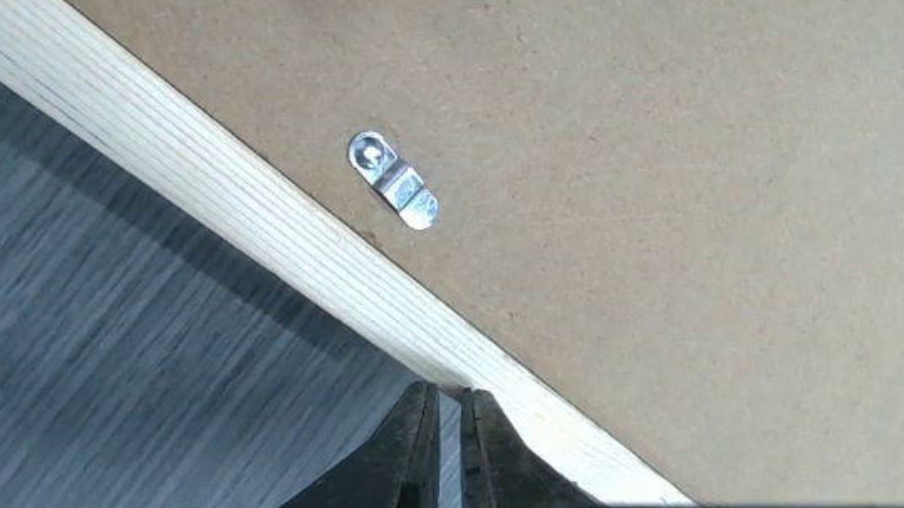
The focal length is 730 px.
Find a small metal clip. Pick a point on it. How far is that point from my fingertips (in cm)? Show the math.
Where the fingertips would meet: at (445, 397), depth ≈ 14.9 cm
Small metal clip: at (376, 161), depth ≈ 13.4 cm
Ahead = object depth - fingertip depth = 13.4 - 14.9 = -1.5 cm
Right of the fingertips ≈ -1.3 cm
Down from the fingertips ≈ -4.5 cm
Straight-line distance = sqrt(ahead^2 + right^2 + down^2) = sqrt((-1.5)^2 + (-1.3)^2 + (-4.5)^2) = 4.9 cm
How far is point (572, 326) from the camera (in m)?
0.167
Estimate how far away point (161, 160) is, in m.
0.116
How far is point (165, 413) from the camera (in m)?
0.141
